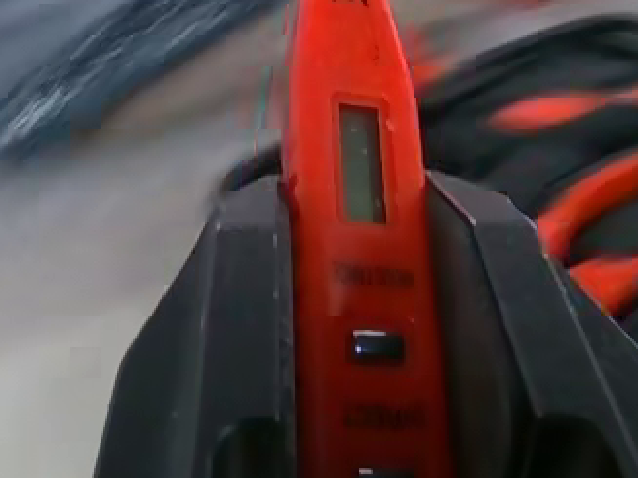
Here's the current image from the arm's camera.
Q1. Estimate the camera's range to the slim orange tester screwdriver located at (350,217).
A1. 3.3 in

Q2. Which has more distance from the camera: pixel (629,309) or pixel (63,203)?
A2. pixel (63,203)

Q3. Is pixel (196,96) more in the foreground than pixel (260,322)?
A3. no

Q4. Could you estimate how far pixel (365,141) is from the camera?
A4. 3.5 in

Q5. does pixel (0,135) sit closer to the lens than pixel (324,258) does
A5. no

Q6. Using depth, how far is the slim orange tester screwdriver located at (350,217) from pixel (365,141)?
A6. 0.4 in

